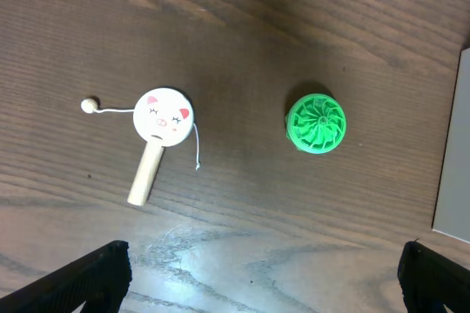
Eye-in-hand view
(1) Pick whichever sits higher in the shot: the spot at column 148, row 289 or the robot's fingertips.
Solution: The robot's fingertips are higher in the shot.
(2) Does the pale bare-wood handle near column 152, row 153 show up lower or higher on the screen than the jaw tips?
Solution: The pale bare-wood handle near column 152, row 153 is higher in the shot.
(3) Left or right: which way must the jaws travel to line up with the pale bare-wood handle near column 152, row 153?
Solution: To line up with the pale bare-wood handle near column 152, row 153, the gripper must shift left.
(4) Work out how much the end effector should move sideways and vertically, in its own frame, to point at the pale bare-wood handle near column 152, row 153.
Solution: The sideways and vertical offset from the gripper's axis to the pale bare-wood handle near column 152, row 153 is 3.6 inches left and 1.2 inches down.
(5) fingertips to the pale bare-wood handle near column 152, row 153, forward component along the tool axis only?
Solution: Counting only the direction the gripper points, the pale bare-wood handle near column 152, row 153 is ahead of the jaw tips by 5.7 inches.
